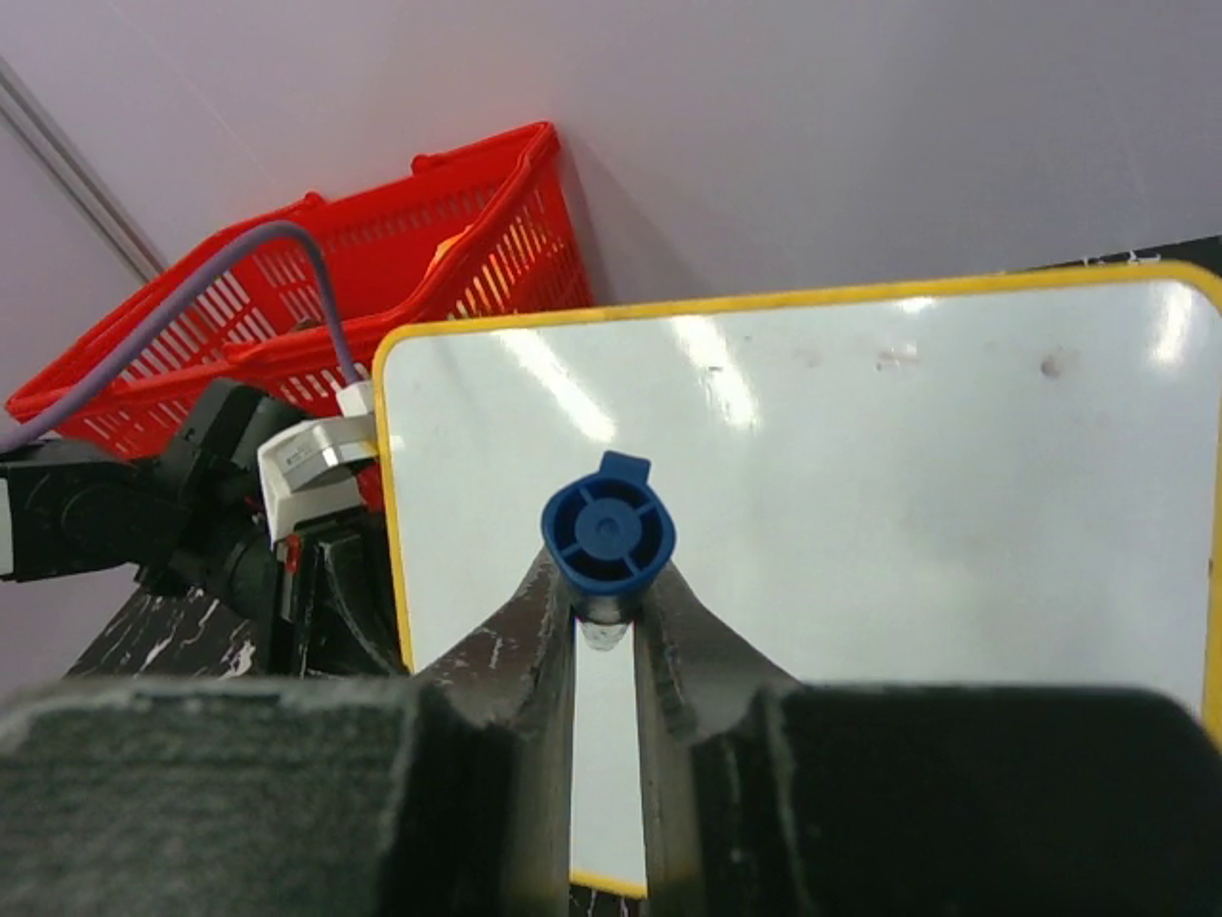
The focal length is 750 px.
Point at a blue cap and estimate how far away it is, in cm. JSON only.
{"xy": [608, 530], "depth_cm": 9.4}
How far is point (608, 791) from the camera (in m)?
0.334
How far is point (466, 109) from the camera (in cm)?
68.0
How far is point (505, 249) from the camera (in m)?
0.577
